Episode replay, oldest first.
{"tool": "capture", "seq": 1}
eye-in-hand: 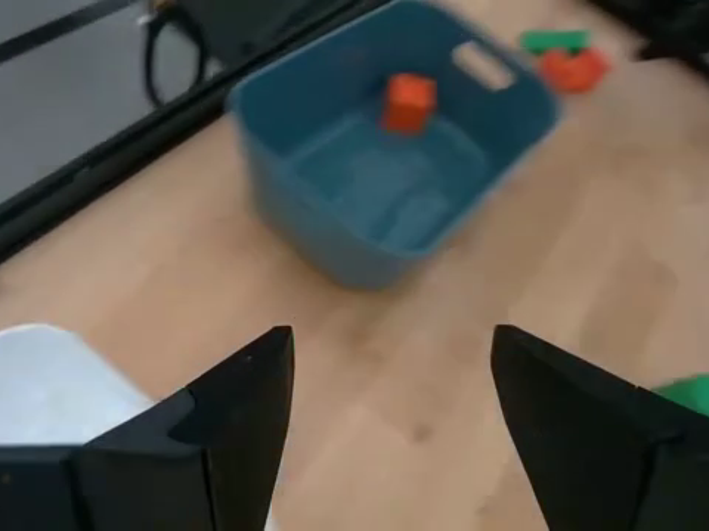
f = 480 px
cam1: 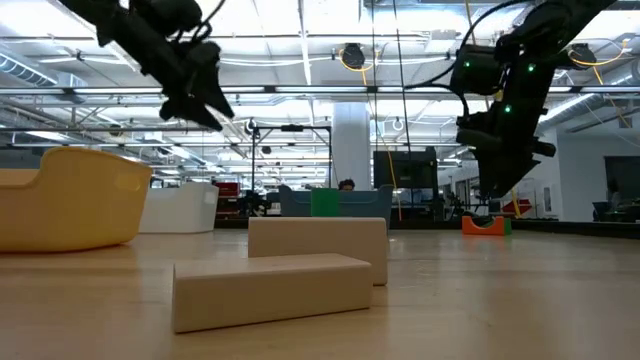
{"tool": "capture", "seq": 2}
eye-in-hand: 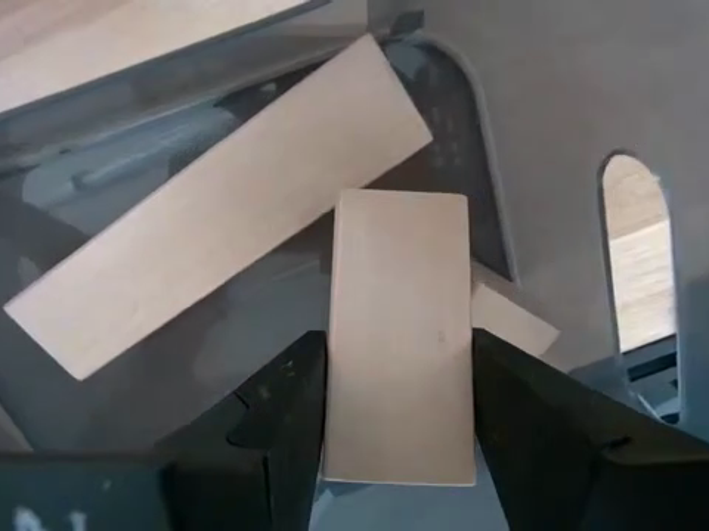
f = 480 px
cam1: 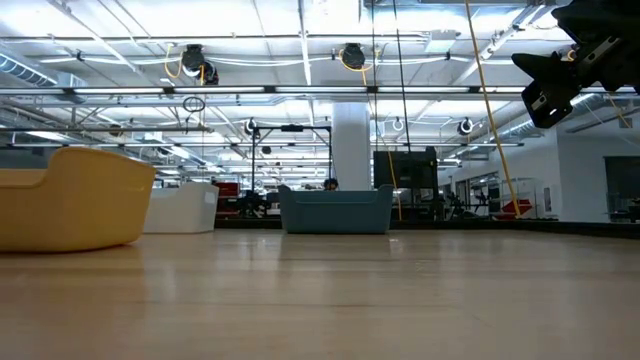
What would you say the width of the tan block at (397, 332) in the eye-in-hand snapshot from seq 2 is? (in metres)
0.029
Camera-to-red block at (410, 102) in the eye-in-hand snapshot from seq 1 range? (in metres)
0.359
